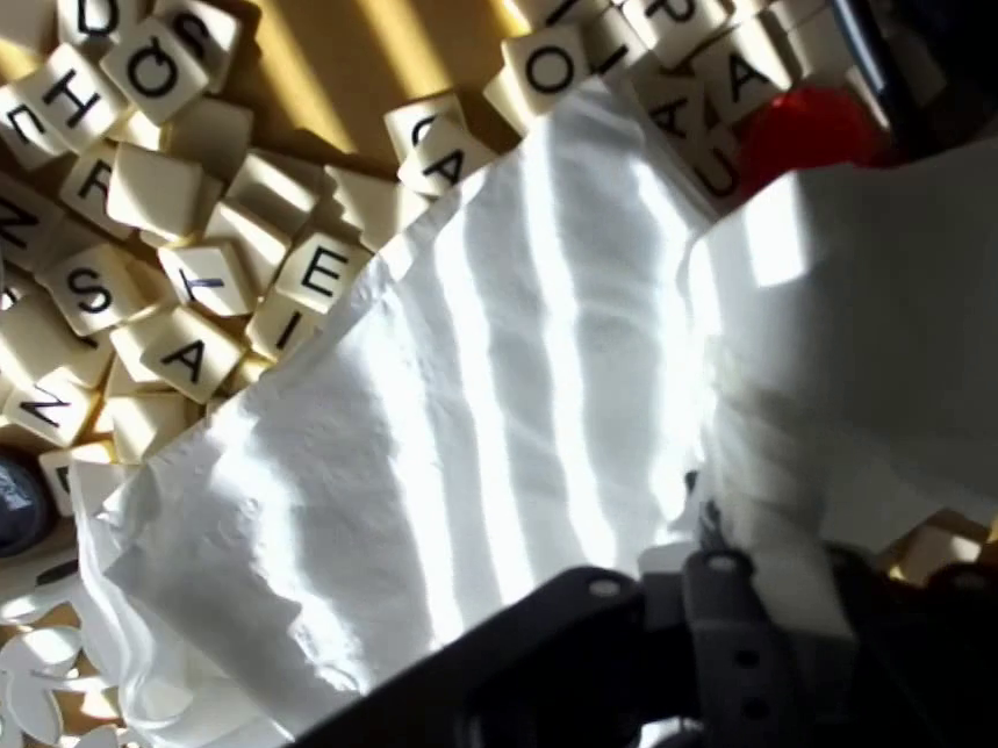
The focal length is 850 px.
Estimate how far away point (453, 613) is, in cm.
21.4
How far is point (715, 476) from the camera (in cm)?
15.1
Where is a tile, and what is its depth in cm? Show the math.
Pixel: (148, 65)
Edge pixels: (127, 97), (184, 45)
Span in the image = sqrt((184 - 127)^2 + (97 - 45)^2) = 77 px
True span: about 1.8 cm
Distance from the camera = focal length * true span / span in the image = 850 * 1.8 / 77 = 19.9 cm
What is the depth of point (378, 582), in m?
0.214
